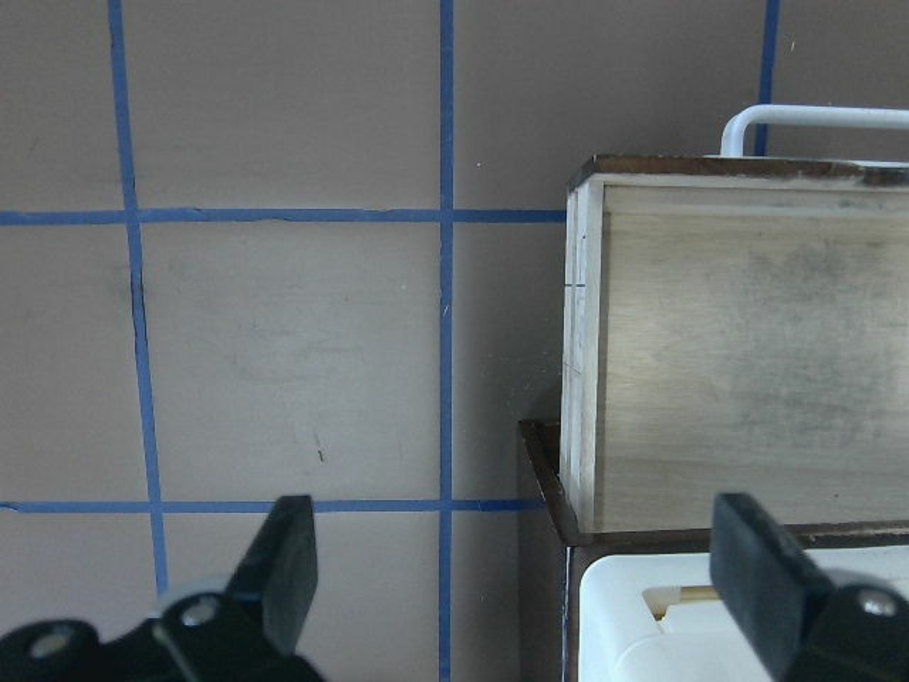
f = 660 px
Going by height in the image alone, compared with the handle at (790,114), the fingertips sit lower.
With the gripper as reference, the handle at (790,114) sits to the right.
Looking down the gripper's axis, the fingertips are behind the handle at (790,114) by 23.6 cm.
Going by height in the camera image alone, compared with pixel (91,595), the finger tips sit higher.
